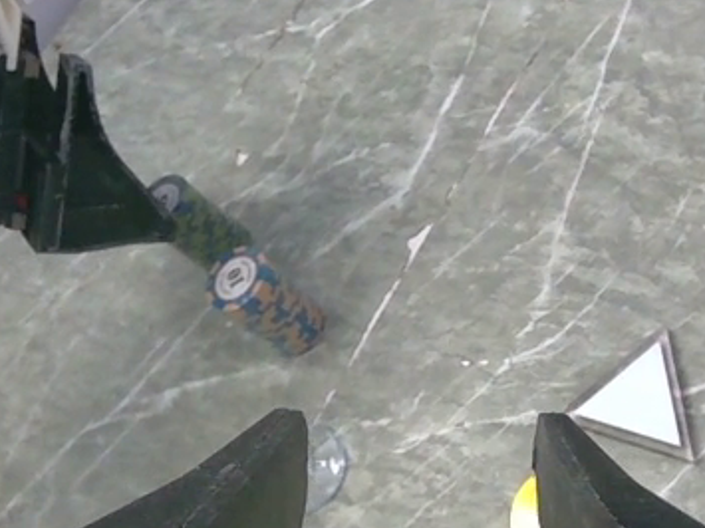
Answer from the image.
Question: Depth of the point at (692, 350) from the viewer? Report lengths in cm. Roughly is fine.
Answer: 40 centimetres

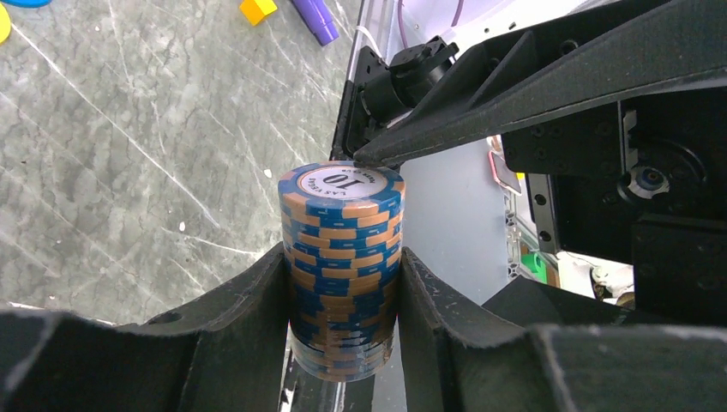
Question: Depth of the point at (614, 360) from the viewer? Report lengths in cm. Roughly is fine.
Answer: 3 centimetres

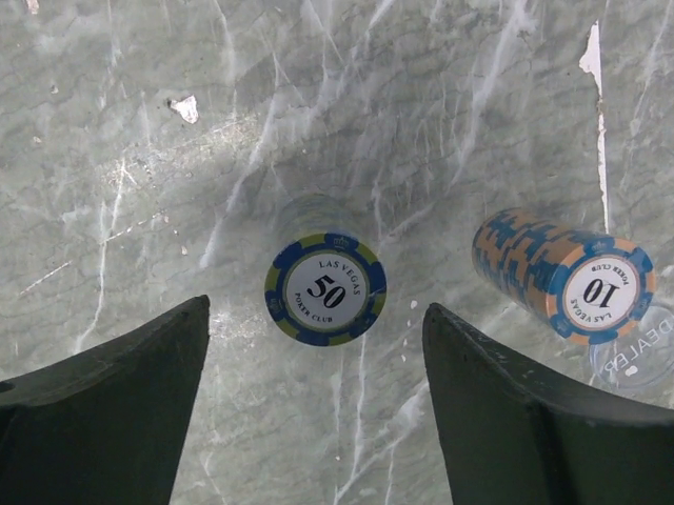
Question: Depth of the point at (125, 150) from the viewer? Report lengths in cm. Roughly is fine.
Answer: 19 centimetres

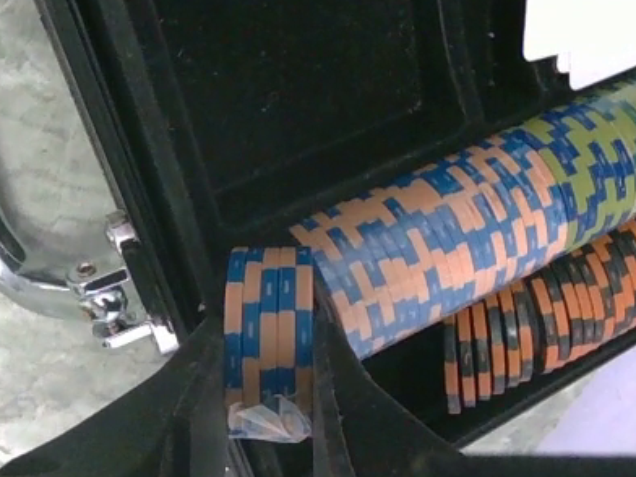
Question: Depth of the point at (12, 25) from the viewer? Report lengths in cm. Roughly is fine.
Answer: 14 centimetres

